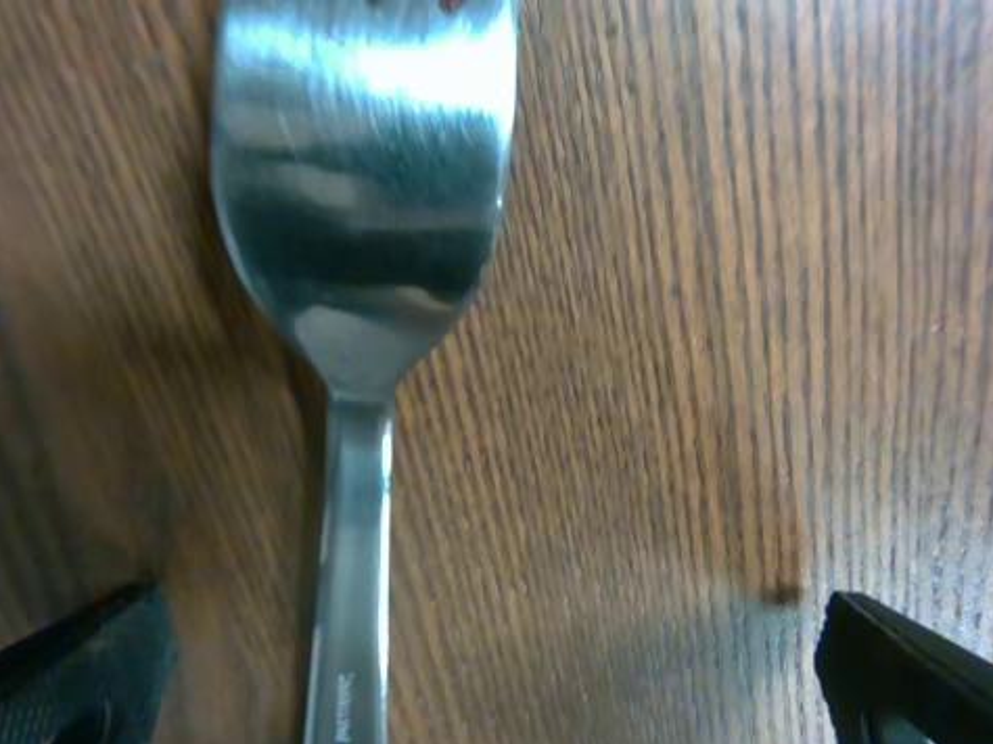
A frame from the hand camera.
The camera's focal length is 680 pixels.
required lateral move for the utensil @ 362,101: Left
